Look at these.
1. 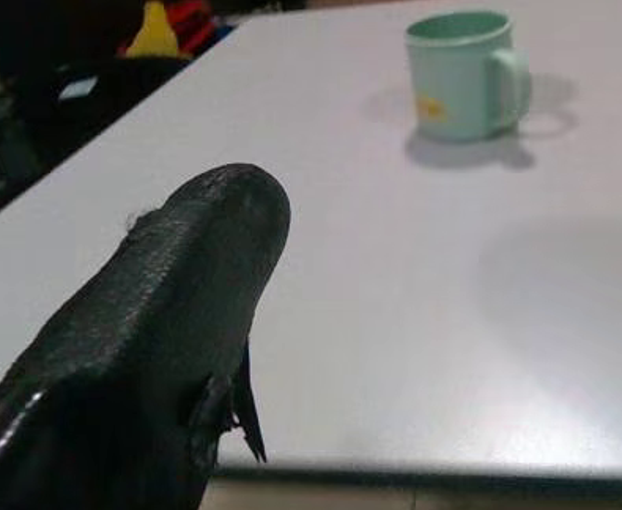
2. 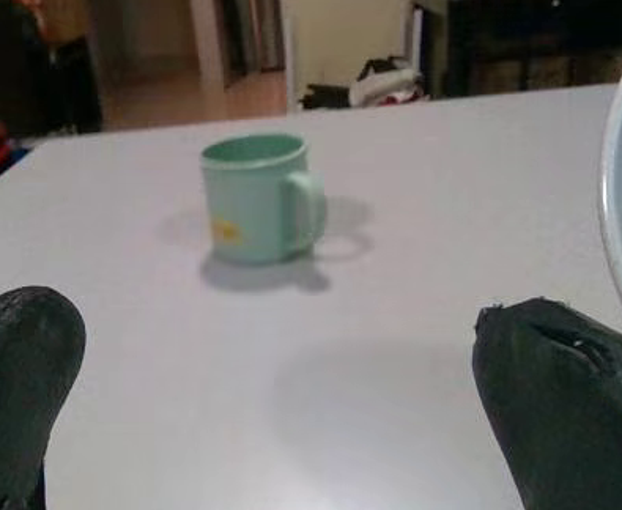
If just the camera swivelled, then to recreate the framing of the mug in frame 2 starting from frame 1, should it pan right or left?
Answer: Right.
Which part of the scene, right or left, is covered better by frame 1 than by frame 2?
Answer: Left.
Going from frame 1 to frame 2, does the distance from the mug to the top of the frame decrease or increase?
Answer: Increase.
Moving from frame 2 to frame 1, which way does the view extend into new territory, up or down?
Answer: Down.
